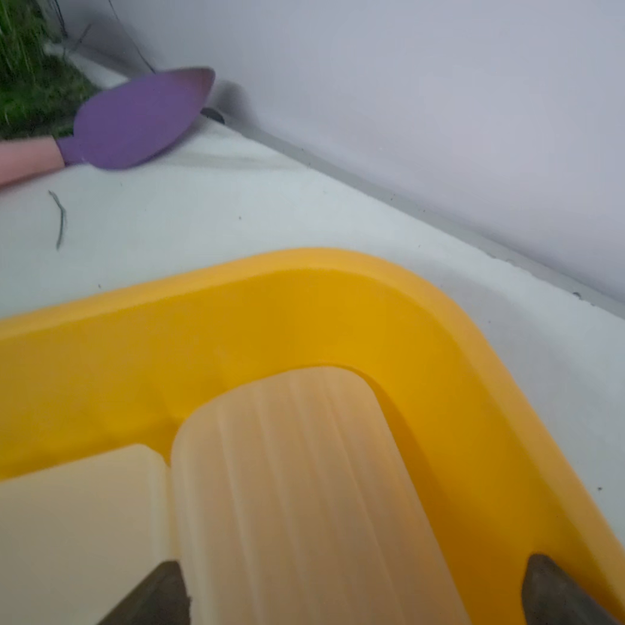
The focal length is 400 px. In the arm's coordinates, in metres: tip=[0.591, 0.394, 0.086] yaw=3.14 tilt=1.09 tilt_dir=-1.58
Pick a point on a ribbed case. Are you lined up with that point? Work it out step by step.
Ribbed case: at (311, 529)
Spot straight below the gripper: (351, 598)
Gap right in the image ≈ -0.013 m
Gap up in the image ≈ 0.018 m
Image right, in the arm's axes = (cos(yaw), sin(yaw)) = (cos(3.14), sin(3.14)) = (-1.000, 0.002)
Image up, in the arm's axes = (-sin(yaw), cos(yaw)) = (-0.002, -1.000)
Move = gap right × image right + gap up × image up = -0.013 × (-1.000, 0.002) + 0.018 × (-0.002, -1.000) = (0.013, -0.018) m
New position = tip + move = (0.591, 0.394) + (0.013, -0.018) = (0.604, 0.376) m
Length of the move = √(0.013² + (-0.018)²) = 0.022 m
Lined up (within 0.02 m)? 0.022 ≥ 0.02, so no
